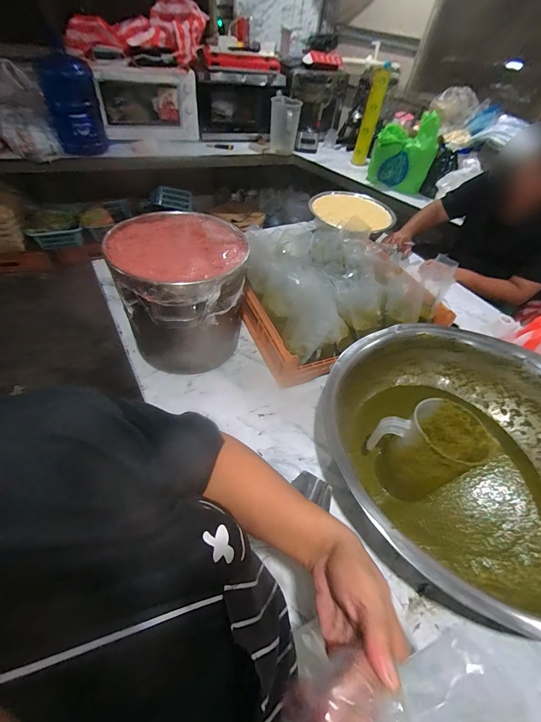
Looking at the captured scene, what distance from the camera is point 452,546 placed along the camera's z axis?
0.59 m

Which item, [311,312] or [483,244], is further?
[483,244]

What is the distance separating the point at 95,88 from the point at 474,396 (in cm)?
225.5

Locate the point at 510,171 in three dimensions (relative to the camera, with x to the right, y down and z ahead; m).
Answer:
(0.965, -0.760, 1.261)

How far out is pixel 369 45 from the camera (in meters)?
2.04

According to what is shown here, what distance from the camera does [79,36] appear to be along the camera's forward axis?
5.071 ft

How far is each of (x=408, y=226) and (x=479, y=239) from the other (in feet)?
1.11

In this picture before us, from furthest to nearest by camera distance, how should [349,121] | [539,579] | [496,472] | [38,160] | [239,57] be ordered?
[349,121]
[239,57]
[38,160]
[496,472]
[539,579]

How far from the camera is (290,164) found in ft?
6.78

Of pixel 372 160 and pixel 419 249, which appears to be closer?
pixel 419 249

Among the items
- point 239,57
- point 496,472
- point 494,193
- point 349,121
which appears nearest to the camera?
point 496,472

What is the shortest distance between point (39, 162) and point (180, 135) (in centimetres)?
87.8

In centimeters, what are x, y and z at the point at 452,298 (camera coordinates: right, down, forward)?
(65.3, -22.3, 112.8)

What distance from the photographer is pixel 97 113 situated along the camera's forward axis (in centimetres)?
170.3

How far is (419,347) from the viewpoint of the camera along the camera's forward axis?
30.84 inches

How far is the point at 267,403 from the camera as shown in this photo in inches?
30.65

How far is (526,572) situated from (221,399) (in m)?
0.68

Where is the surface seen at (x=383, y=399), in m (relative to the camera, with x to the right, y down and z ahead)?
(0.287, 0.097, 0.799)

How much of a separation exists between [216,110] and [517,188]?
1.78 m

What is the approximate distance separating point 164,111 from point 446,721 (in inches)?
106.26

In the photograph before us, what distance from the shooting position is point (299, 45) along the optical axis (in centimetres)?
204.2

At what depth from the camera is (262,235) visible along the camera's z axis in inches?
35.31

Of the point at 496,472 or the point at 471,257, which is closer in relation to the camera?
the point at 496,472
